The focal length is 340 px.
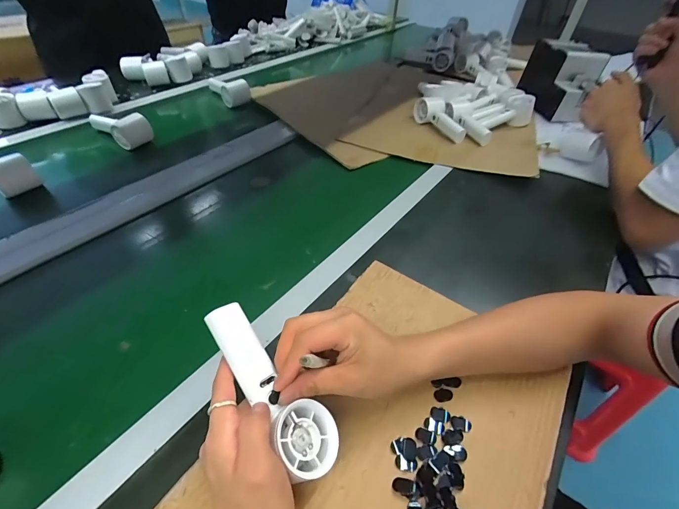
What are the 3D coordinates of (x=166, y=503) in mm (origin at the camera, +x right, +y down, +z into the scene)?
(-144, 207, 281)

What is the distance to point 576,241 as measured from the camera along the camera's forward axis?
615 mm

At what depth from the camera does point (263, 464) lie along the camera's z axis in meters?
0.230

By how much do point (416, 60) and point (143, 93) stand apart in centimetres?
83.7

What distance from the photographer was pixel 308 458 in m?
0.269

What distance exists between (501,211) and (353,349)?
500 mm

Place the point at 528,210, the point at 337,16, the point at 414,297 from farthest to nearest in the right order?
the point at 337,16 → the point at 528,210 → the point at 414,297

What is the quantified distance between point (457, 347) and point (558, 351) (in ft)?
0.382

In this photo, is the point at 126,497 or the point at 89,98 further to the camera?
the point at 89,98

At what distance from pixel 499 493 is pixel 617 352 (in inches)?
7.14

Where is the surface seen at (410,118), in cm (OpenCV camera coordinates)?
(17.6, -33.7, 83.8)

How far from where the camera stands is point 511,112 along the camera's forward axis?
797mm

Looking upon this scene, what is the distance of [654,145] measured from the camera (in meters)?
0.853

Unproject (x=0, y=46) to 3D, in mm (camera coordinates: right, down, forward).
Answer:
(-1165, -714, 1160)

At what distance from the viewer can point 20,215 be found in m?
0.591

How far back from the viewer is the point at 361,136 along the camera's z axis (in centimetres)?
73.2

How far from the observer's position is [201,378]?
1.159 ft

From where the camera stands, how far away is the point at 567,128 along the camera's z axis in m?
0.856

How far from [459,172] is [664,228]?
0.325 meters

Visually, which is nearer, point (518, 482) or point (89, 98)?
point (518, 482)

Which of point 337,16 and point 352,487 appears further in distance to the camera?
point 337,16

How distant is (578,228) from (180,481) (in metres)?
0.716

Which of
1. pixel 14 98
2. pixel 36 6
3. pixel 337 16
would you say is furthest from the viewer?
pixel 337 16
